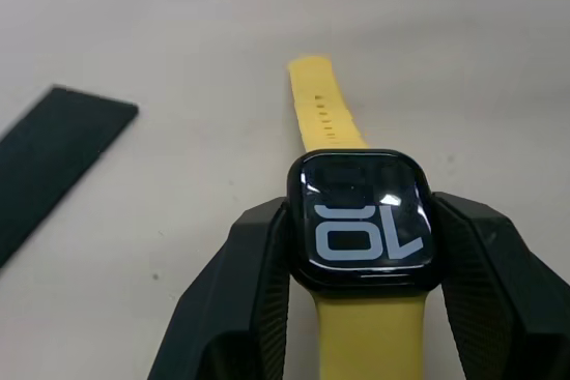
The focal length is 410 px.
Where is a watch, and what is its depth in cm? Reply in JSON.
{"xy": [365, 256], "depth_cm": 8.6}
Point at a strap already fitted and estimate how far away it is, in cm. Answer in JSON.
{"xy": [369, 337], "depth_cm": 8.1}
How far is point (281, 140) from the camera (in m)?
0.17
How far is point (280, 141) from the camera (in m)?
0.17
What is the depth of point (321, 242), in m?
0.09
